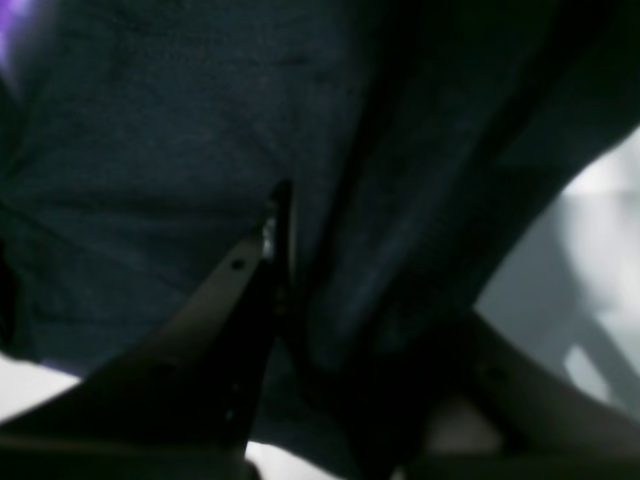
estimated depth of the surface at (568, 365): 105 mm
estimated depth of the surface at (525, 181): 90 mm
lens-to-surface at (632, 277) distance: 93 mm
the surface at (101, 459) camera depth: 37 mm
